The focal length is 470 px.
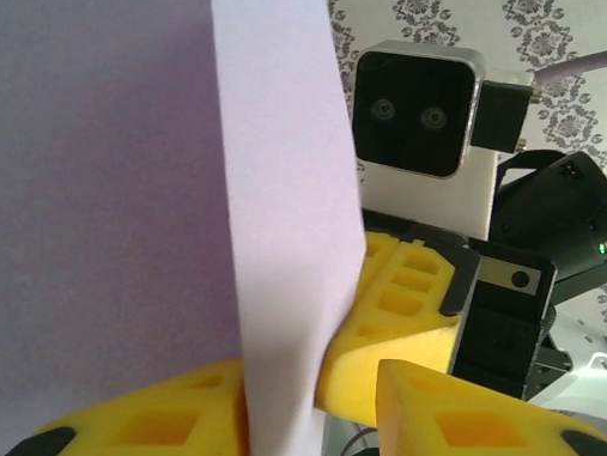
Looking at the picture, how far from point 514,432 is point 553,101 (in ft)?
2.23

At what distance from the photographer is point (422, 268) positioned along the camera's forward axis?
0.14 m

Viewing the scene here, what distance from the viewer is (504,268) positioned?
6.72 inches

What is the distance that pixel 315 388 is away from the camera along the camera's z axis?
0.344ft

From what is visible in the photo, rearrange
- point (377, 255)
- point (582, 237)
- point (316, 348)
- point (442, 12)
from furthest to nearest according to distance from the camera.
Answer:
point (442, 12) → point (582, 237) → point (377, 255) → point (316, 348)

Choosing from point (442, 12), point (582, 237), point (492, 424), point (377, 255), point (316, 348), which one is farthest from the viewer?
point (442, 12)

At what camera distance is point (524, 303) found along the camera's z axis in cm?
16.9

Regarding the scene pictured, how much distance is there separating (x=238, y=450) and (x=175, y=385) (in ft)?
0.05

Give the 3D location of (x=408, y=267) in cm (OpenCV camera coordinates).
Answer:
(3.2, 1.2, 14.5)

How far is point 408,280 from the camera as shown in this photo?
13.5 cm

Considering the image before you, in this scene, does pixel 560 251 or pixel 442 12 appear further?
pixel 442 12

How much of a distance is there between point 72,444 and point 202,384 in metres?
0.02

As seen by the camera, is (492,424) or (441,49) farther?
(441,49)

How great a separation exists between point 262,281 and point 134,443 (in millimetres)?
30

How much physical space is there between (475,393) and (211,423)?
42mm

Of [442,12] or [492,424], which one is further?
[442,12]

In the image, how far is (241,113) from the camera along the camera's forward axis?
2.81 inches

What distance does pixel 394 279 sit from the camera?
134mm

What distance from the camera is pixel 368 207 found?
0.19m

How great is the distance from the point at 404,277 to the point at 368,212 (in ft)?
0.16

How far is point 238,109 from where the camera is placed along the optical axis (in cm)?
7.1

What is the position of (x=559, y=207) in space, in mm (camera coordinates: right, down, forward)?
(120, -10, 217)

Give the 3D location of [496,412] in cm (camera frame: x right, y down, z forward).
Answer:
(2.9, 2.8, 7.1)
